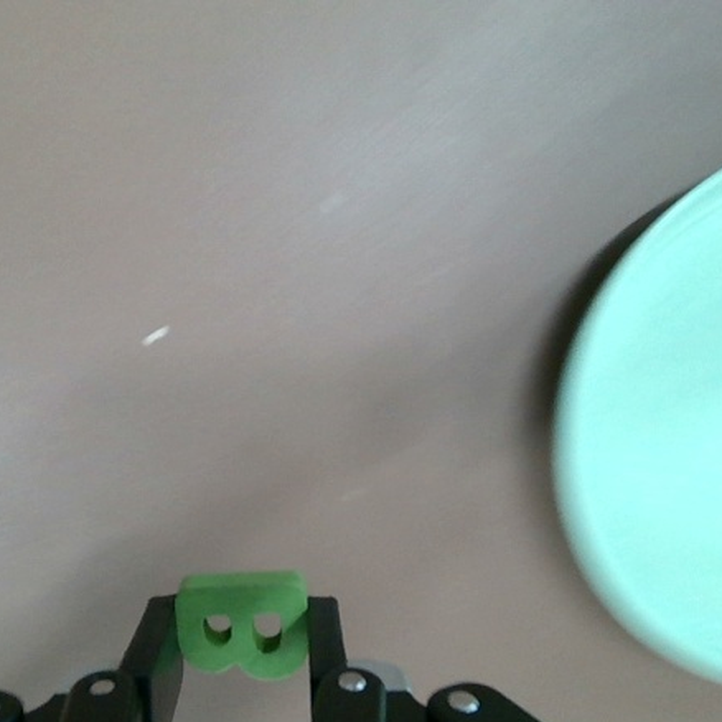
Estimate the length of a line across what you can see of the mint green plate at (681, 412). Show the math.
Real size ≈ 16.6 cm
Edges: (680, 201), (680, 663)
Size in pixels = 663 - 201 = 462 px
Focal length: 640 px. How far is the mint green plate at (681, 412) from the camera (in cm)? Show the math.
Depth = focal length · real size / size in pixels = 640 · 16.6 / 462 = 23.0 cm
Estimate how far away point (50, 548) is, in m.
0.255
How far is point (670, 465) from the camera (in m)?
0.241
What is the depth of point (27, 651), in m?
0.262
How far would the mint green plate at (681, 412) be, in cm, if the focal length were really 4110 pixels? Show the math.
Depth = focal length · real size / size in pixels = 4110 · 16.6 / 462 = 147.7 cm
